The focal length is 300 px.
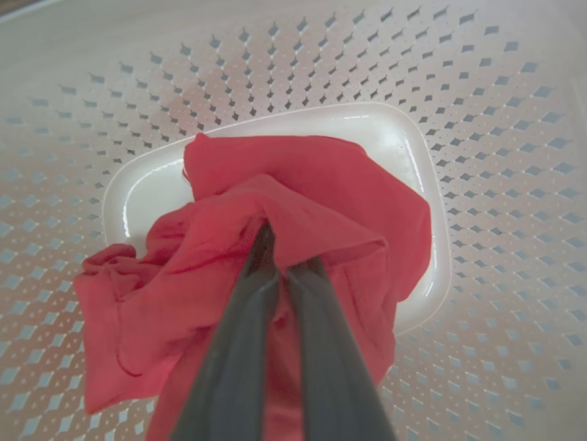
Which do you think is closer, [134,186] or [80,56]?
[80,56]

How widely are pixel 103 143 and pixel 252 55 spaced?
10.0 centimetres

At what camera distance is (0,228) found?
0.125 meters

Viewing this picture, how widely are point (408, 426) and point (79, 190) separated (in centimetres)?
23.2

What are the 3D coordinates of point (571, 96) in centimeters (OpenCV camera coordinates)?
(13.2, -5.9, 13.7)

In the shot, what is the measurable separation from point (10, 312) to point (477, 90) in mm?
267

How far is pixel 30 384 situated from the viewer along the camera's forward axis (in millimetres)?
131

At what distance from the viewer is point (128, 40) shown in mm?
111

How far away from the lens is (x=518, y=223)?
7.39 inches

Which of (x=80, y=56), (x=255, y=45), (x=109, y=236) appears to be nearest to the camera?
(x=80, y=56)

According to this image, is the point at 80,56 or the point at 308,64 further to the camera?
the point at 308,64

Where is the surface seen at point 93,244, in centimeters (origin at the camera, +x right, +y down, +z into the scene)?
(-12.5, 1.5, 18.5)

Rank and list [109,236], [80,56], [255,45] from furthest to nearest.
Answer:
[109,236] → [255,45] → [80,56]

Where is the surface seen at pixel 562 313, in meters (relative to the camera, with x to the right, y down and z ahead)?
(0.150, 0.052, 0.166)

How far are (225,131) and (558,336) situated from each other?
0.803 ft

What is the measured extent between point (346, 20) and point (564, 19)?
0.300ft

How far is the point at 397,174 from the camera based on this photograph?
244mm

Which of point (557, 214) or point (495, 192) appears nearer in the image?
point (557, 214)

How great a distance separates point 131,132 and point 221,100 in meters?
0.058

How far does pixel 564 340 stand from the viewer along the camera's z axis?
163 millimetres

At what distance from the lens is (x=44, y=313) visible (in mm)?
146

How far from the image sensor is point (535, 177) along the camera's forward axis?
0.558 ft

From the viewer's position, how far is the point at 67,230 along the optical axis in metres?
0.164
